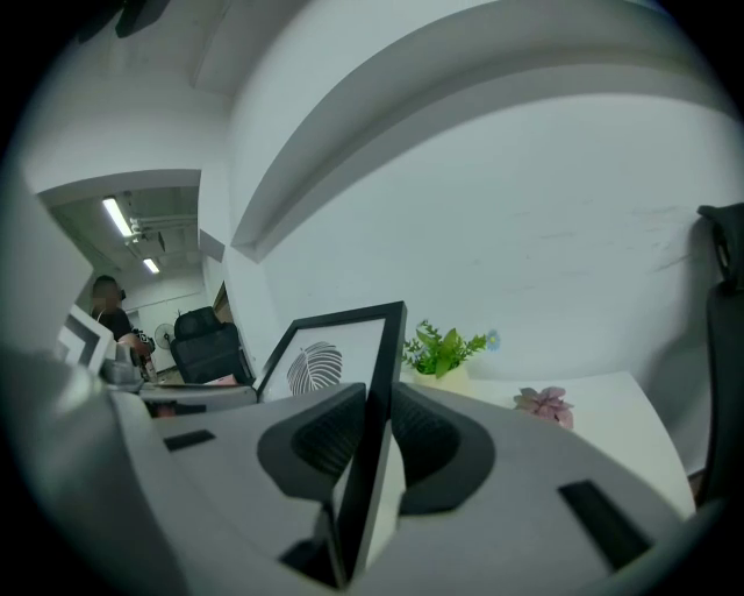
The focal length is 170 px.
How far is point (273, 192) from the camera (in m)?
0.58
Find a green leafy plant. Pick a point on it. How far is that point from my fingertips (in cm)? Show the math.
Where the fingertips would meet: pixel (365, 378), depth ≈ 10.7 cm
Green leafy plant: pixel (430, 353), depth ≈ 34.3 cm
Forward = object depth - fingertip depth = 34.3 - 10.7 = 23.6 cm
Right of the fingertips ≈ 11.8 cm
Down from the fingertips ≈ 6.6 cm
Distance = sqrt(forward^2 + right^2 + down^2) = sqrt(23.6^2 + 11.8^2 + 6.6^2) = 27.2 cm
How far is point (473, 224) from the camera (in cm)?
32.3
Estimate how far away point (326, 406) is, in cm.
7.2
